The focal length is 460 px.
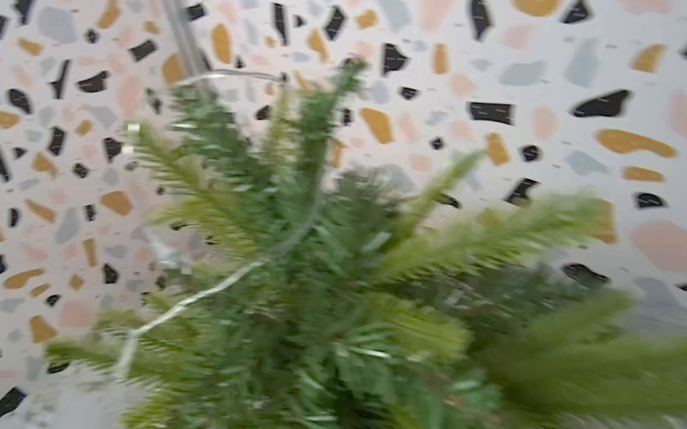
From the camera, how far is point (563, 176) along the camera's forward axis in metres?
0.611

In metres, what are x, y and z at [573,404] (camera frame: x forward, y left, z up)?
(0.210, -0.091, -0.075)

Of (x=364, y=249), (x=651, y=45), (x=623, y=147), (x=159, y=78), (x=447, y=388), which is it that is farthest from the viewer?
(x=159, y=78)

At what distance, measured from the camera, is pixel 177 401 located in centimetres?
22.2

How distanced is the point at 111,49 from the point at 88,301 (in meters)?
0.422

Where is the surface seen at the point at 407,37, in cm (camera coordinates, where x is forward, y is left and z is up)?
(63.6, -6.9, 20.5)

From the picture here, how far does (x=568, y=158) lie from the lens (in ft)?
1.967

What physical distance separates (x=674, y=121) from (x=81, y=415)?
2.508 feet

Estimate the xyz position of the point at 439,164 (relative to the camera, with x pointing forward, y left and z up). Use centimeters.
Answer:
(69.6, -12.1, 6.1)

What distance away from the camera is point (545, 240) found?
0.169 m

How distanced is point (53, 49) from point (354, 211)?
27.68 inches

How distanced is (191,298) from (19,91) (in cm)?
65.6

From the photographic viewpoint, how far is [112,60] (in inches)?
29.68

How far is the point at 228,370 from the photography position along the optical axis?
0.225 metres

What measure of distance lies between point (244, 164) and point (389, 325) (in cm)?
9.8

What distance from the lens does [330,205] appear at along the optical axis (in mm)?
219

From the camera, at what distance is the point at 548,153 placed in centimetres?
60.9

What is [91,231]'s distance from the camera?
2.466 feet

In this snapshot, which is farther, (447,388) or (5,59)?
(5,59)

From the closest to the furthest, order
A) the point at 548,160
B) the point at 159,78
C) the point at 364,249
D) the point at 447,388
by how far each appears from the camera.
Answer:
the point at 447,388 < the point at 364,249 < the point at 548,160 < the point at 159,78

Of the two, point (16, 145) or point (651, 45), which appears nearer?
point (651, 45)

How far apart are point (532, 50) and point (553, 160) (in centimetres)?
12.0

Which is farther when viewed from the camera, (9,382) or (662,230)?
(9,382)
